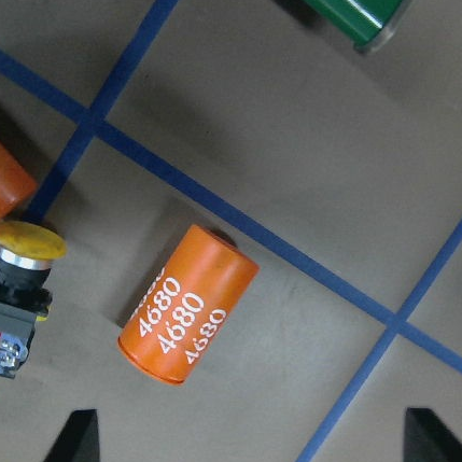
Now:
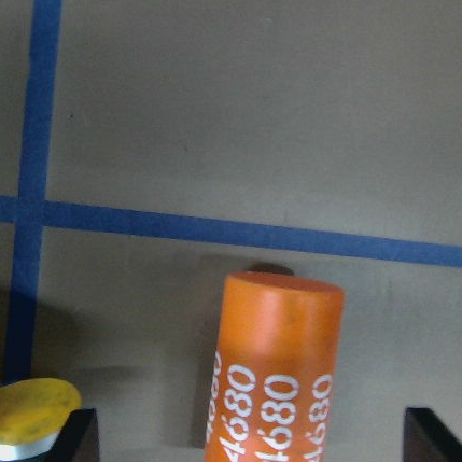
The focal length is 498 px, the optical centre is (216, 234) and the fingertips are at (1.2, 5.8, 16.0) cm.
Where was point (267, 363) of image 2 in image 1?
[191, 285]
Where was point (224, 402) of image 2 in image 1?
[153, 297]
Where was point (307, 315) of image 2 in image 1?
[230, 267]
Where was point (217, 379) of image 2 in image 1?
[155, 283]
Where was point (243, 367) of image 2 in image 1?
[176, 281]
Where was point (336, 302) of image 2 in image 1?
[251, 270]
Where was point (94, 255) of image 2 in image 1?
[116, 169]
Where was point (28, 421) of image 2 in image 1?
[33, 245]
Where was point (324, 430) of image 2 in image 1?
[205, 344]
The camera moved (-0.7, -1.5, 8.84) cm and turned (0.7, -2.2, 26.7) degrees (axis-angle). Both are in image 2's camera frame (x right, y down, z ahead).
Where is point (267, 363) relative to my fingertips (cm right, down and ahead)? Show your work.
Match in image 1: (191, 285)
Lens distortion: small
Without the rotation = (191, 285) rotated by (-0.7, 2.2, -26.7) degrees = (236, 292)
Parallax in y = 292 − 363 = -71 px
Pixels from centre = 292 − 234 = 58 px
Depth = (focal length × move down − pixels from centre × move ahead) / parallax = (498 × (-1.5) − 58 × 8.84) / (-71) = (-747 − 512.72) / (-71) = -1259.72 / (-71) = 17.7 cm
Right of the camera = (x − centre x) × depth / focal length = (267 − 216) × 17.7 / 498 = 1.8 cm
Down from the camera = (y − centre y) × depth / focal length = (363 − 234) × 17.7 / 498 = 4.6 cm
From the fingertips = (right, down, depth) − fingertips = (1.8, 4.6, 17.7) − (1.2, 5.8, 16.0) = (0.6, -1.2, 1.7) cm
Is that point where the fingertips would close? no
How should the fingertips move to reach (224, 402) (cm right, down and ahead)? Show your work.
Match in image 1: (153, 297)
Lens distortion: small
Without the rotation = (153, 297) rotated by (-0.7, 2.2, -26.7) degrees = (208, 320)
Parallax in y = 320 − 402 = -82 px
Pixels from centre = 320 − 234 = 86 px
Depth = (focal length × move down − pixels from centre × move ahead) / parallax = (498 × (-1.5) − 86 × 8.84) / (-82) = (-747 − 760.24) / (-82) = -1507.24 / (-82) = 18.4 cm
Right of the camera = (x − centre x) × depth / focal length = (224 − 216) × 18.4 / 498 = 0.3 cm
Down from the camera = (y − centre y) × depth / focal length = (402 − 234) × 18.4 / 498 = 6.2 cm
From the fingertips = (right, down, depth) − fingertips = (0.3, 6.2, 18.4) − (1.2, 5.8, 16.0) = (-0.9, 0.4, 2.4) cm
Is that point where the fingertips would close? no
